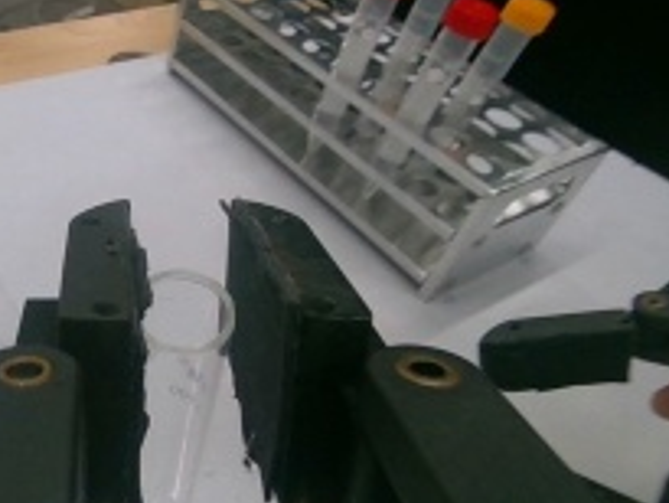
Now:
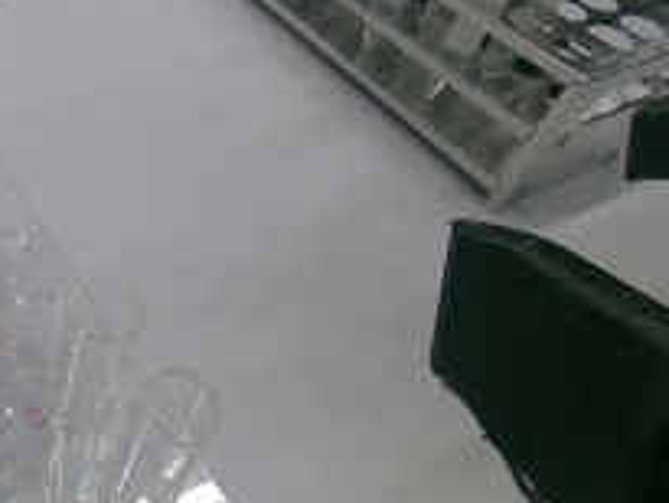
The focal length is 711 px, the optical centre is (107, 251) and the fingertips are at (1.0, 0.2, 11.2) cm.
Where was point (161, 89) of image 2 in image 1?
[128, 190]
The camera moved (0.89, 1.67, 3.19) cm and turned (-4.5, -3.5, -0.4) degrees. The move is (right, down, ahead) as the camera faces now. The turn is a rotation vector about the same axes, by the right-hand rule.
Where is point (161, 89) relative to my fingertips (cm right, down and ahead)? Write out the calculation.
In image 1: (128, 190)
Lens distortion: small
With the camera's turn undone = (128, 190) rotated by (4.5, 3.5, 0.4) degrees = (173, 133)
Parallax in y = 133 - 89 = 44 px
Pixels from centre = 133 - 251 = -118 px
Depth = (focal length * move down - pixels from centre * move ahead) / parallax = (711 * 1.67 - (-118) * 3.19) / 44 = (1187.37 - (-376.42)) / 44 = 1563.79 / 44 = 35.5 cm
Right of the camera = (x - centre x) * depth / focal length = (161 - 107) * 35.5 / 711 = 2.7 cm
Down from the camera = (y - centre y) * depth / focal length = (89 - 251) * 35.5 / 711 = -8.1 cm
From the fingertips = (right, down, depth) - fingertips = (2.7, -8.1, 35.5) - (1.0, 0.2, 11.2) = (1.7, -8.3, 24.3) cm
Between the fingers? no
